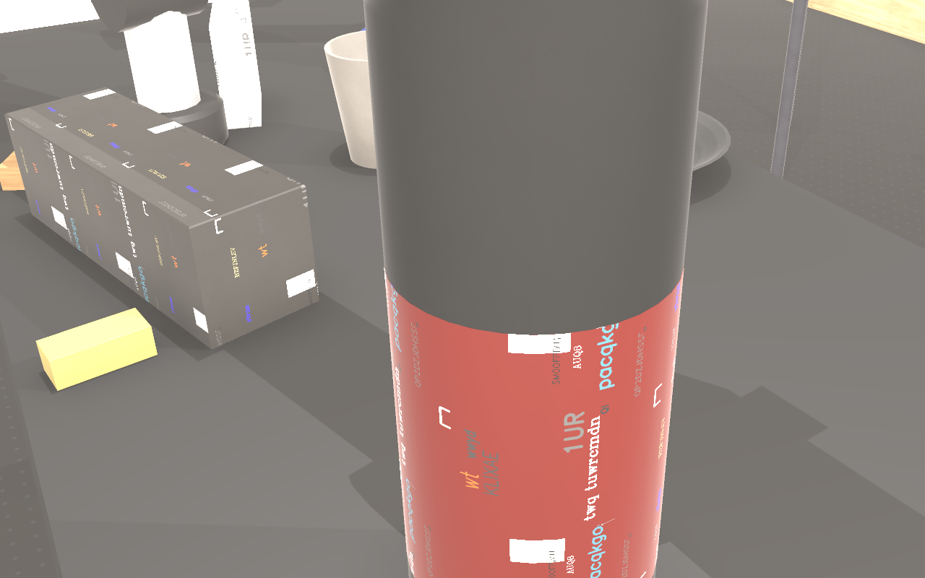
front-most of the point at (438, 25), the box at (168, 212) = point at (438, 25)
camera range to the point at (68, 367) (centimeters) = 51.1
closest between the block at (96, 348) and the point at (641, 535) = point at (641, 535)
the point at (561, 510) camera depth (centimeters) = 29.3
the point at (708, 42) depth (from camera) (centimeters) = 325.9
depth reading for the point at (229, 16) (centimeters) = 79.8
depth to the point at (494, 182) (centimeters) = 24.2
